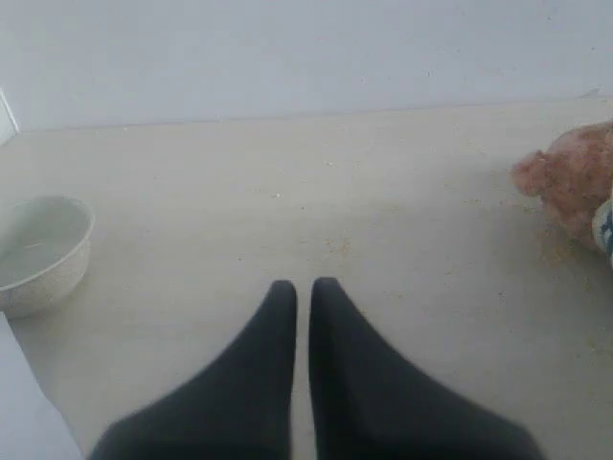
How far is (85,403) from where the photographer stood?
1.019 feet

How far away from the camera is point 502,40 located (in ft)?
2.134

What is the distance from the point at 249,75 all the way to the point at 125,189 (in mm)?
246

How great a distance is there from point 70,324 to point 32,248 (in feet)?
0.385

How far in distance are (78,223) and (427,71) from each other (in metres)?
0.498

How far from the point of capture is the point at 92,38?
2.116 ft

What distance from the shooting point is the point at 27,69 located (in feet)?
2.194

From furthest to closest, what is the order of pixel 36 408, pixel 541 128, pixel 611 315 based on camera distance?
pixel 541 128, pixel 611 315, pixel 36 408

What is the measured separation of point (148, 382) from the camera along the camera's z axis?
0.321 m

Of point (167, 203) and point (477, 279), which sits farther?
point (167, 203)

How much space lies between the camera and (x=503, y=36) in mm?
647

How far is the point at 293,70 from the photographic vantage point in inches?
26.38

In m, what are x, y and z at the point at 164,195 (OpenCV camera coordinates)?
(-0.157, -0.015, 0.528)

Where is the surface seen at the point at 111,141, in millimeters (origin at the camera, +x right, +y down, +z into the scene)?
(-271, -94, 665)

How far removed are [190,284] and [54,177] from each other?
299 mm

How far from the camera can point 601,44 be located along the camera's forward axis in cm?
64.9

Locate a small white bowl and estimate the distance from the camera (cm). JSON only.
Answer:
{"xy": [43, 252], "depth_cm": 44.4}

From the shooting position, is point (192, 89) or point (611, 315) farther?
point (192, 89)
